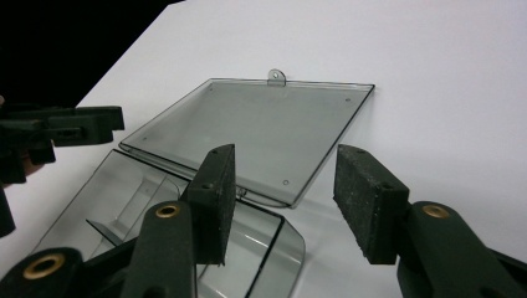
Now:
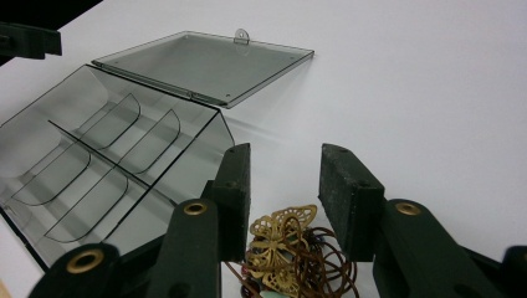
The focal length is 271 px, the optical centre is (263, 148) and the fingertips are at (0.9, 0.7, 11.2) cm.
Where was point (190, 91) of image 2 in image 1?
[239, 186]
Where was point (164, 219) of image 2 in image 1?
out of view
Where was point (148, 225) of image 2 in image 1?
out of view
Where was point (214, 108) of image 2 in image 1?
[276, 215]
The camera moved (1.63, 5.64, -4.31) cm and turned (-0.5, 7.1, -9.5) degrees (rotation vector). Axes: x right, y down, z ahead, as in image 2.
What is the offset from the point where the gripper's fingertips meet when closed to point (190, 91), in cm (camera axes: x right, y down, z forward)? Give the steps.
Same point in image 1: (239, 186)
Lens distortion: small
With the camera's turn undone = (239, 186) rotated by (0.5, -7.1, 9.5) degrees = (199, 177)
Parallax in y = 177 - 91 = 86 px
Pixels from centre = 177 - 148 = 29 px
Depth = (focal length * move down - pixels from centre * move ahead) / parallax = (271 * 5.64 - 29 * (-4.31)) / 86 = (1528.44 - (-124.99)) / 86 = 1653.43 / 86 = 19.2 cm
Right of the camera = (x - centre x) * depth / focal length = (190 - 263) * 19.2 / 271 = -5.2 cm
Down from the camera = (y - centre y) * depth / focal length = (91 - 148) * 19.2 / 271 = -4.0 cm
From the fingertips = (right, down, depth) - fingertips = (-5.2, -4.0, 19.2) - (0.9, 0.7, 11.2) = (-6.1, -4.7, 8.0) cm
Would closing now pinch that exact spot? no
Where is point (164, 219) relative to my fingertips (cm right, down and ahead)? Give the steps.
Same point in image 1: out of view, so can't triangulate
Estimated depth ≈ 16.2 cm
Right of the camera = (x - centre x) * depth / focal length = (164 - 263) * 16.2 / 271 = -5.9 cm
Down from the camera = (y - centre y) * depth / focal length = (219 - 148) * 16.2 / 271 = 4.2 cm
From the fingertips = (right, down, depth) - fingertips = (-5.9, 4.2, 16.2) - (0.9, 0.7, 11.2) = (-6.8, 3.5, 5.0) cm
Would closing now pinch that exact spot? no
